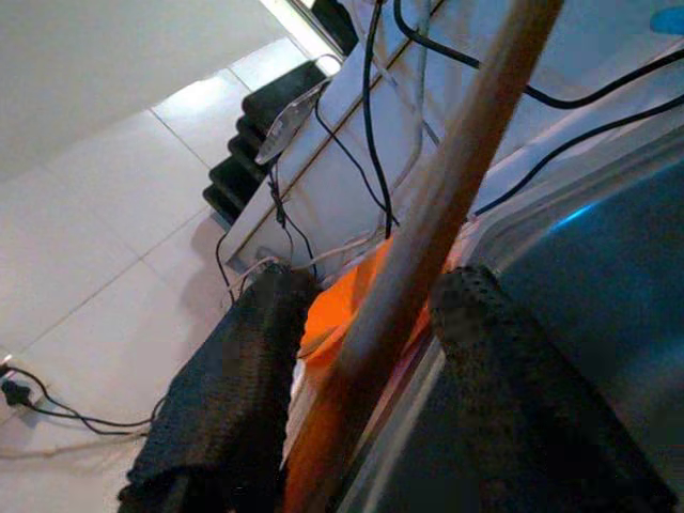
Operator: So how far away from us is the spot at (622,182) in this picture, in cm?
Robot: 33.0 centimeters
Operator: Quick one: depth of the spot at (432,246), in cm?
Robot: 9.6 centimeters
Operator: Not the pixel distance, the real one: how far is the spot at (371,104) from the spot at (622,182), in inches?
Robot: 10.5 inches
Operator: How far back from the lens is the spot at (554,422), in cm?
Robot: 6.3 centimeters
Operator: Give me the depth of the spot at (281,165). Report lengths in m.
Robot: 0.633 meters
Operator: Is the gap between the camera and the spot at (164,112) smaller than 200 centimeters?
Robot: Yep
